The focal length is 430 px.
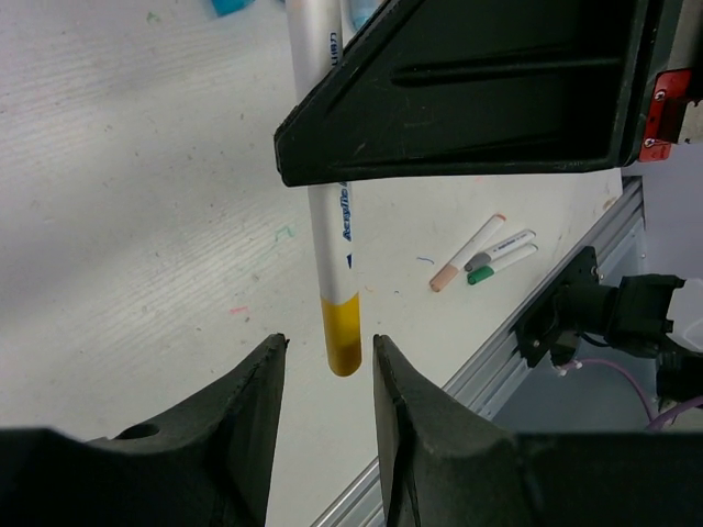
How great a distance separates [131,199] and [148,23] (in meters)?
0.098

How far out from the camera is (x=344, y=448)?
36.7cm

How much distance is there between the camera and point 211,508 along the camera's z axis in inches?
2.43

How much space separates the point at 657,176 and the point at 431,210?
50.4cm

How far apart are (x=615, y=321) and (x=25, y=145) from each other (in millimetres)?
537

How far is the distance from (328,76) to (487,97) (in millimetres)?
36

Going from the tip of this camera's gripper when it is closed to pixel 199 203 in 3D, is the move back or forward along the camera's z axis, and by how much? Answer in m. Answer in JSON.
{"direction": "forward", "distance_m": 0.116}

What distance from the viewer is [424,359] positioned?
419mm

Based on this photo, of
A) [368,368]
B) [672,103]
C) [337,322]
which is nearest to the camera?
[672,103]

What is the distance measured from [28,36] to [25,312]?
0.442 ft

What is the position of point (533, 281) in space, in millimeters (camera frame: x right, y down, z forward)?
(217, 18, 531)

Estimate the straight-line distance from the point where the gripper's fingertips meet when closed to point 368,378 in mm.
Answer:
237

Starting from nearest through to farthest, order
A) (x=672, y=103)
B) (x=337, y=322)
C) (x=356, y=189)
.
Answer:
(x=672, y=103) → (x=337, y=322) → (x=356, y=189)

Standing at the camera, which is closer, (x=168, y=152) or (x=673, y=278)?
(x=168, y=152)

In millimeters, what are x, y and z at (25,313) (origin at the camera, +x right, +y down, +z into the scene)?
(-170, 24, 216)

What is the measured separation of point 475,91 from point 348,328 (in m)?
0.073

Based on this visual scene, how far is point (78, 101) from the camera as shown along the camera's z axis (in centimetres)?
21.9

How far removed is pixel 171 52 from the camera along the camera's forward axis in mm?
244

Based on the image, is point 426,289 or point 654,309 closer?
point 426,289

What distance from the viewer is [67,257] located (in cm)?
22.4

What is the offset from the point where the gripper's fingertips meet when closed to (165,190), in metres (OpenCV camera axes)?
(-0.106, -0.069, 0.103)

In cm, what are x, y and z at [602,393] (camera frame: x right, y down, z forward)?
(40.5, 21.0, 70.4)

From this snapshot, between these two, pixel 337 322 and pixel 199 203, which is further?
pixel 199 203

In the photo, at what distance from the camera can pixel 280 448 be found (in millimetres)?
325

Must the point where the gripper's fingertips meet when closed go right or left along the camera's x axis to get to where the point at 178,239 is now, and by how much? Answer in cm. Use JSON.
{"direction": "left", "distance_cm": 10.1}

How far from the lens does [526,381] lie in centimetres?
53.8

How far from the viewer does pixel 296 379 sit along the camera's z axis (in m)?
0.326
